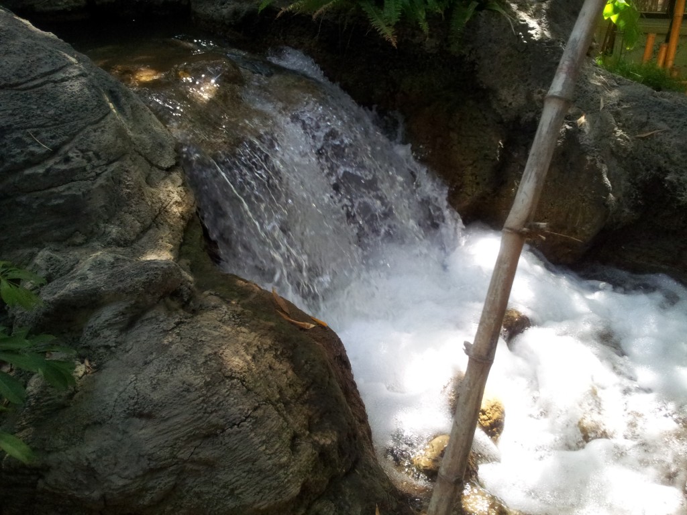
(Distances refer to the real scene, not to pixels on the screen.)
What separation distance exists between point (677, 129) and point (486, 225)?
1.59 m

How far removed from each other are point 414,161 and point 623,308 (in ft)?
6.41

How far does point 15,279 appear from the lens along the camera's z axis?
2434mm

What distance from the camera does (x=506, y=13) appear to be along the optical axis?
4.79m

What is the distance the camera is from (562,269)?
5.04 meters

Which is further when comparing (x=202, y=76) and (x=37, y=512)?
(x=202, y=76)

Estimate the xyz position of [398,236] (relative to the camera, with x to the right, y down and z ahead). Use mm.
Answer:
(416, -159, 4664)

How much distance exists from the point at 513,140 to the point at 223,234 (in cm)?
254

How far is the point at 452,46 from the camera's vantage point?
16.0 ft

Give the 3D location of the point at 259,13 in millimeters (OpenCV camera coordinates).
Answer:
(-730, -2138, 5422)

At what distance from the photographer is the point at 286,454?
2.02 m

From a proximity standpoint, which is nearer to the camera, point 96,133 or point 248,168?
point 96,133

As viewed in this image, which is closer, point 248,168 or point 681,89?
point 248,168

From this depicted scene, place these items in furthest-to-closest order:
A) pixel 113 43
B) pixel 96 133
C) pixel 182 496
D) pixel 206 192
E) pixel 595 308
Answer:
pixel 113 43 > pixel 595 308 > pixel 206 192 > pixel 96 133 > pixel 182 496

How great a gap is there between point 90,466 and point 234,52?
4.15 meters

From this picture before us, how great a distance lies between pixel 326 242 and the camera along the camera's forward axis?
165 inches

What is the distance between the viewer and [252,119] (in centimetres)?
438

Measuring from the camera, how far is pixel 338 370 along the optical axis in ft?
8.64

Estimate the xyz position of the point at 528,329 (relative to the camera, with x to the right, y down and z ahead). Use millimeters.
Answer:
(1206, 471, 4047)

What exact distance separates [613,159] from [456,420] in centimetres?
381

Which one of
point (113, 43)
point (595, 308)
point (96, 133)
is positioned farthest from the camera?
point (113, 43)

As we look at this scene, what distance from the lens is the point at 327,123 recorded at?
4.68 metres

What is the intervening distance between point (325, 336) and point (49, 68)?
5.61 feet
